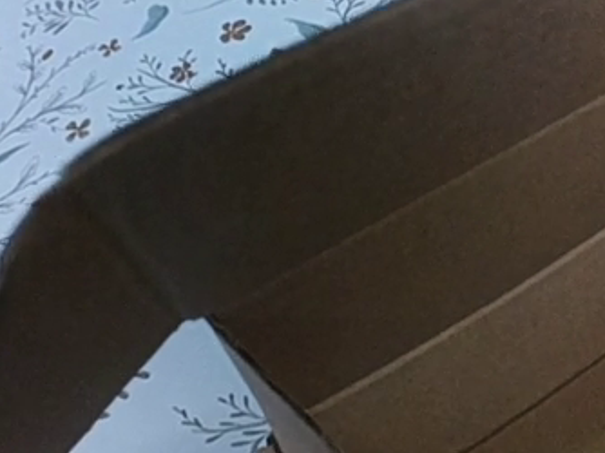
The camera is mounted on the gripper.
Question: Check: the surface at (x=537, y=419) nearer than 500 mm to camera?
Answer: yes

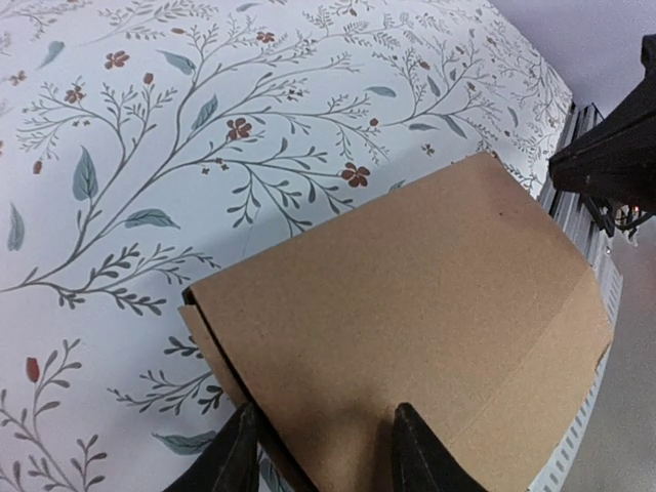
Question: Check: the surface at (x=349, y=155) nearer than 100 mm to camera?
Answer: no

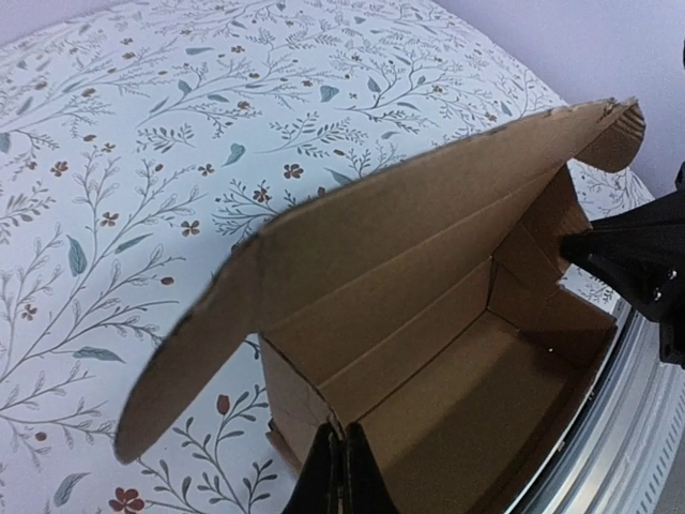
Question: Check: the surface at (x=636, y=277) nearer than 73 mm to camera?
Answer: no

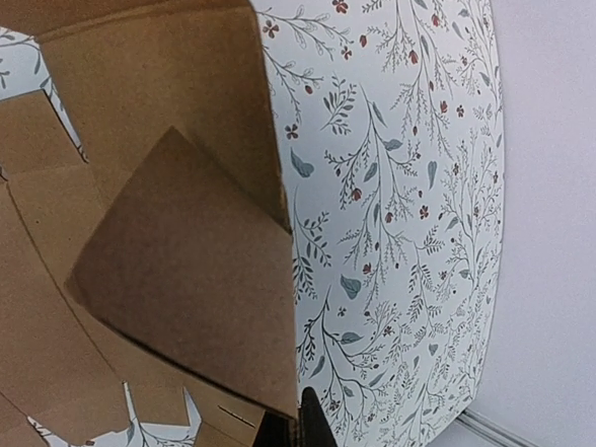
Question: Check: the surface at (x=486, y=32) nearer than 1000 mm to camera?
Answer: yes

